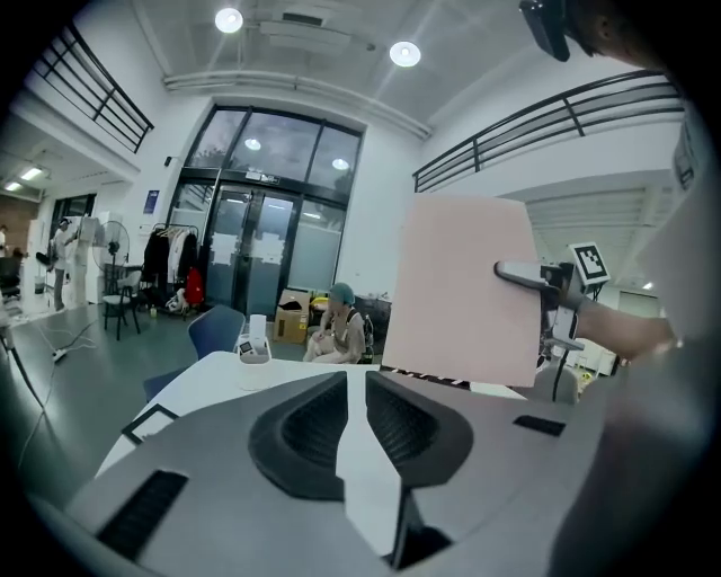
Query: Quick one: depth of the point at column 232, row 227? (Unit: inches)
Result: The point at column 232, row 227 sits about 103.8 inches away.
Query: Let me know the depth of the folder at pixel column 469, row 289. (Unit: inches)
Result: I'd say 9.5 inches.
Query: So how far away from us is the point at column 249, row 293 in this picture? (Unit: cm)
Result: I'd say 289.9 centimeters.
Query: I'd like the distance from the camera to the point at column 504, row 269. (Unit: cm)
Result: Its depth is about 22.1 centimeters.
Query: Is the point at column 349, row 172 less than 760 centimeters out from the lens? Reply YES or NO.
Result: YES
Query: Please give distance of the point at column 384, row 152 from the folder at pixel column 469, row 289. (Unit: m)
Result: That's roughly 4.167 meters.
